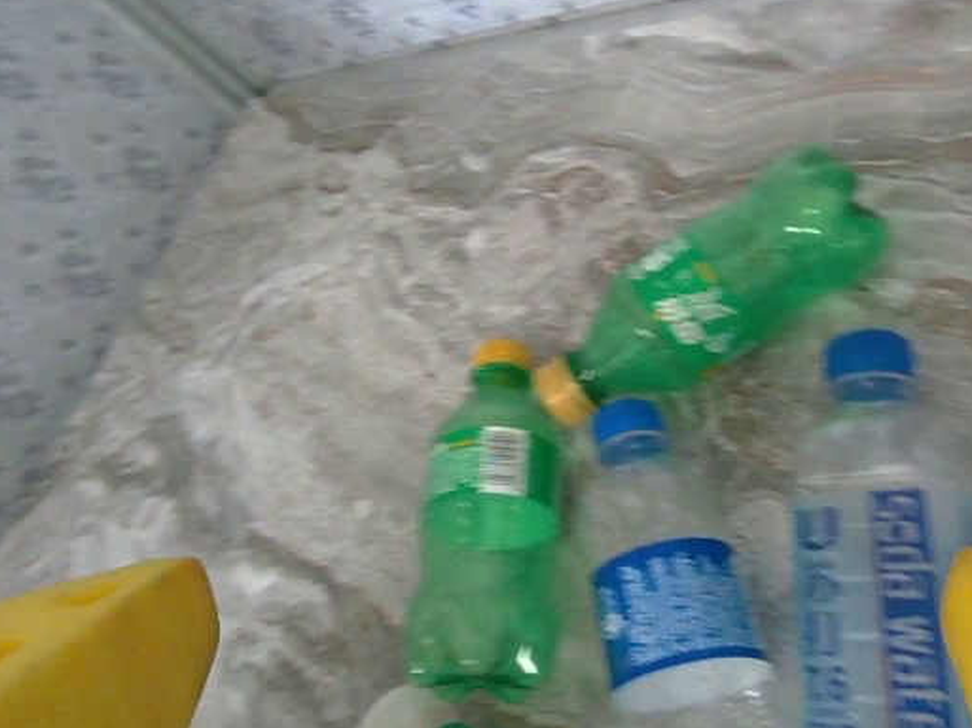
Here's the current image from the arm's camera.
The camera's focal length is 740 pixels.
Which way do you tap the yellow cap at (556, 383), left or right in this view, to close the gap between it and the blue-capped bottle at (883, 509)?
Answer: right
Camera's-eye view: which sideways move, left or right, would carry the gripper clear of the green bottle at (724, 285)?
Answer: left
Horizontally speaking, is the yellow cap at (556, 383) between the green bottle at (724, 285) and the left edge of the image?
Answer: yes
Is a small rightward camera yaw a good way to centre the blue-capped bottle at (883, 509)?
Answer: yes
